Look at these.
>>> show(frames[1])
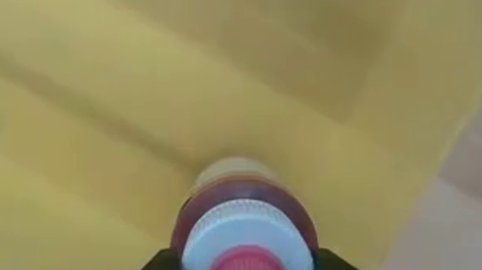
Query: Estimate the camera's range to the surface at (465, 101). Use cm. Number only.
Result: 20.5
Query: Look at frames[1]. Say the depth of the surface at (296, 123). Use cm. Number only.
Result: 19.9
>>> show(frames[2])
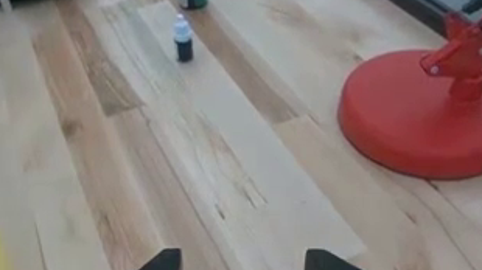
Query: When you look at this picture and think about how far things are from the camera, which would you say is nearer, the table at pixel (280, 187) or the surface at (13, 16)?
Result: table at pixel (280, 187)
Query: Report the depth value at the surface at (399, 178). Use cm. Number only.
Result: 41.6
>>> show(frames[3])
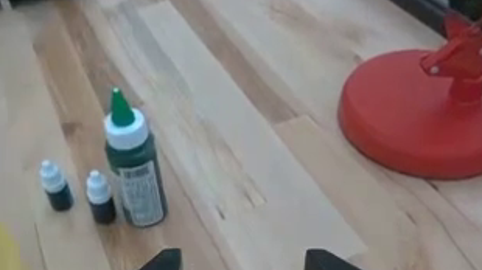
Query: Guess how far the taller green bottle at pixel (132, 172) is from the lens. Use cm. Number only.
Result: 34.2
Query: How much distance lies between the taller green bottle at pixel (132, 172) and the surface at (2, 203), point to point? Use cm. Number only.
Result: 14.3
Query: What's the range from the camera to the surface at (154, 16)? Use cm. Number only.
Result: 61.6
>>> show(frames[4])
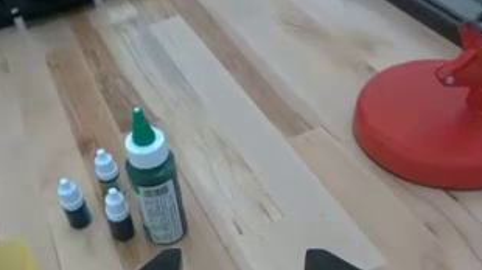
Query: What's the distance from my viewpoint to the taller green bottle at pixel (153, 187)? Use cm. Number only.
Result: 34.1
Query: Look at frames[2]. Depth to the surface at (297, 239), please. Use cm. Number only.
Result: 37.3
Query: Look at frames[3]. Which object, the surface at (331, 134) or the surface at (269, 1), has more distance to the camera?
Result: surface at (269, 1)
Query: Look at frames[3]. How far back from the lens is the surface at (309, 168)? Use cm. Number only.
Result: 42.7
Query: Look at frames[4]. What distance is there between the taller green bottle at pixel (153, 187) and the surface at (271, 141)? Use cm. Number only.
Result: 15.5
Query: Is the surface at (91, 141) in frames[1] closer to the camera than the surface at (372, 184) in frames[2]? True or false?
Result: true
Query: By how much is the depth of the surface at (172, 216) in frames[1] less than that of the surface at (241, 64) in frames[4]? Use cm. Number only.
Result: 36.2
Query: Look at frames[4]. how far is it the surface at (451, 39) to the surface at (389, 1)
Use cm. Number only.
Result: 10.4
